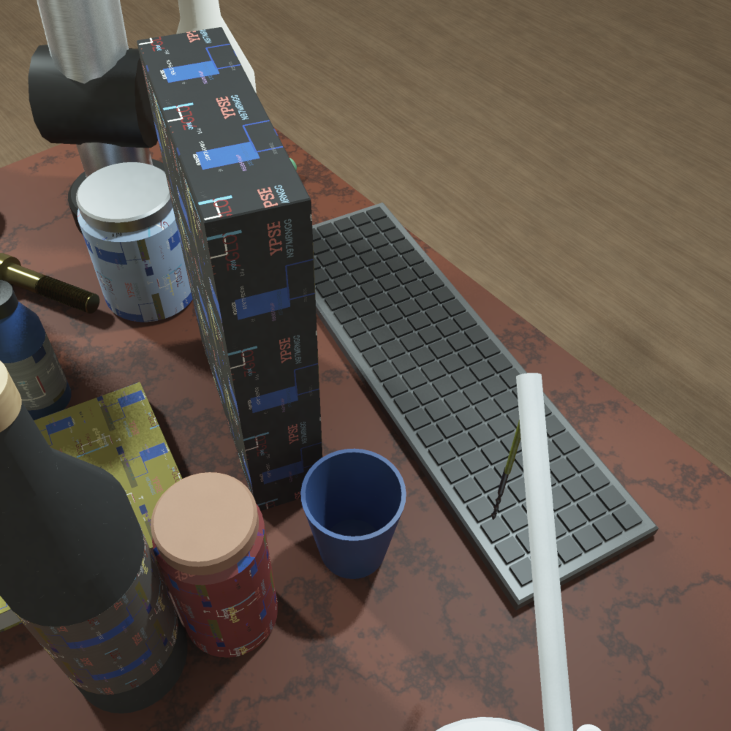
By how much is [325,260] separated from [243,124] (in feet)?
1.090

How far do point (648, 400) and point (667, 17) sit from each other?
1736 mm

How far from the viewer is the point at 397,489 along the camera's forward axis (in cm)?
54.0

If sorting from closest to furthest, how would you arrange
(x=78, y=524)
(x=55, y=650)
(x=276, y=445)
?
1. (x=78, y=524)
2. (x=55, y=650)
3. (x=276, y=445)

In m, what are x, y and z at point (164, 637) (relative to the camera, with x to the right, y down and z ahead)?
(-0.123, 0.167, 0.480)

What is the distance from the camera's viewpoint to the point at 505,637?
0.549 m

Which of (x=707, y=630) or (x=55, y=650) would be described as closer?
(x=55, y=650)

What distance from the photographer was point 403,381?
67.2cm

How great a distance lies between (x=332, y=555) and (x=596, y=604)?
196 mm

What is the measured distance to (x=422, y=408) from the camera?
0.658 metres

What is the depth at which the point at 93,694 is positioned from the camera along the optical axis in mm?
486

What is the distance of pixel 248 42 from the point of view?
2.558 metres

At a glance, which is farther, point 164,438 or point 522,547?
point 164,438

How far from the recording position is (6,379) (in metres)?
0.307

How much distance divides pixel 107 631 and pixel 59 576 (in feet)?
0.220

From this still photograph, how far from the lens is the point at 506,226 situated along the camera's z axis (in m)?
1.993

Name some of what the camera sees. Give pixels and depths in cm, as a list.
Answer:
- bolt (47, 285): 73.1 cm

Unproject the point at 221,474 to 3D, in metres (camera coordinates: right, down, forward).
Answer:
(-0.086, 0.065, 0.464)
